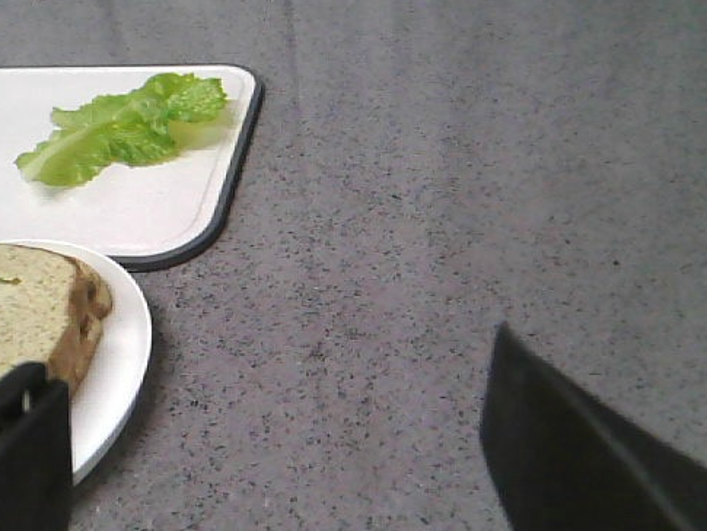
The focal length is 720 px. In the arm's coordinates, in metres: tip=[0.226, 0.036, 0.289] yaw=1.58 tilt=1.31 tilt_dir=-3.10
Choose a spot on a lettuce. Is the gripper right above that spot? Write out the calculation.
Lettuce: at (124, 129)
Spot straight below the gripper: below the image
Offset right in the image ≈ -0.119 m
Offset up in the image ≈ 0.365 m
Image right, in the arm's axes = (cos(yaw), sin(yaw)) = (cos(1.58), sin(1.58)) = (-0.009, 1.000)
Image up, in the arm's axes = (-sin(yaw), cos(yaw)) = (-1.000, -0.009)
Move = offset right × image right + offset up × image up = -0.119 × (-0.009, 1.000) + 0.365 × (-1.000, -0.009) = (-0.364, -0.122) m
Goal = tip + move = (0.226, 0.036) + (-0.364, -0.122) = (-0.138, -0.086) m
Distance to move = √((-0.364)² + (-0.122)²) = 0.384 m
Lined up (within 0.02 m)? 0.384 ≥ 0.02, so no
